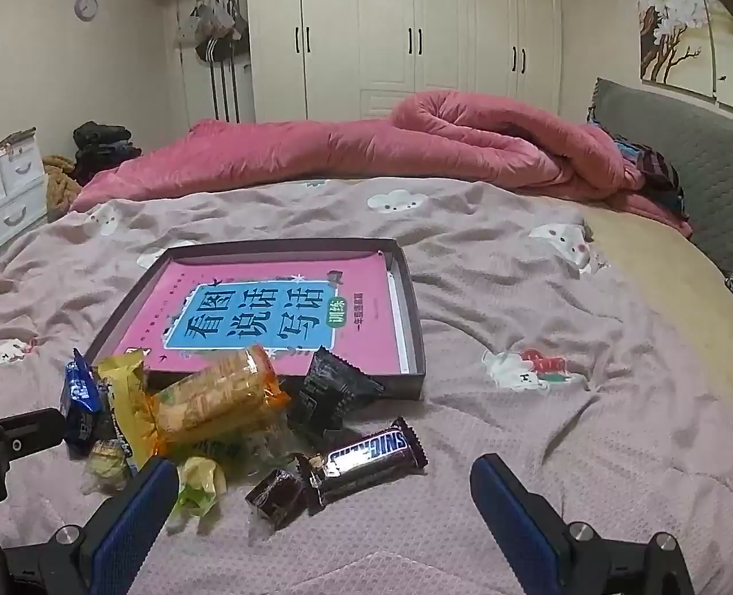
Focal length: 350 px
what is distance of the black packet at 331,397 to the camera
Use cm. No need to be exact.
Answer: 22 centimetres
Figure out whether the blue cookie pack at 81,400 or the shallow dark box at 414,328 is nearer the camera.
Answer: The blue cookie pack
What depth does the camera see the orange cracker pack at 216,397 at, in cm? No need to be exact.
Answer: 19 centimetres
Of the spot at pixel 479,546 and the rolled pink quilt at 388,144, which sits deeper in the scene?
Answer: The rolled pink quilt at 388,144
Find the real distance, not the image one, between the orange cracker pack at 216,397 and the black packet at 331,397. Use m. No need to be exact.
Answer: 0.07 metres
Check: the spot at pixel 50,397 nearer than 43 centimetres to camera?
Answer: Yes
